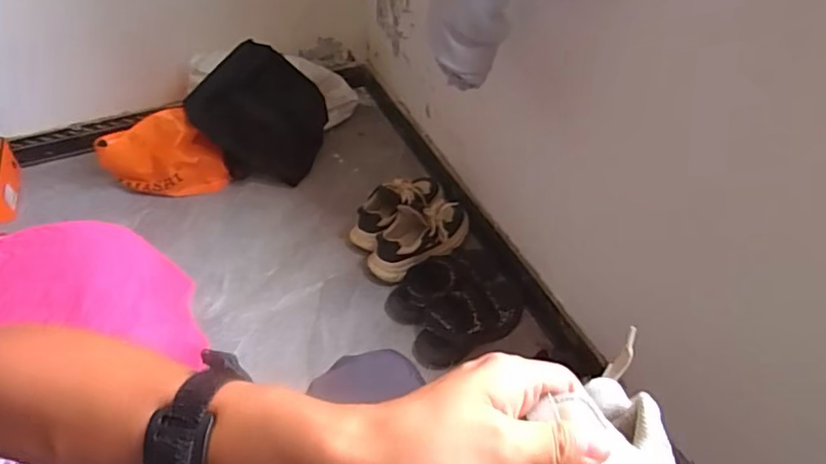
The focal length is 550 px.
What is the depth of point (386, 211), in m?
1.45
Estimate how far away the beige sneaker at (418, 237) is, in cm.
143.1
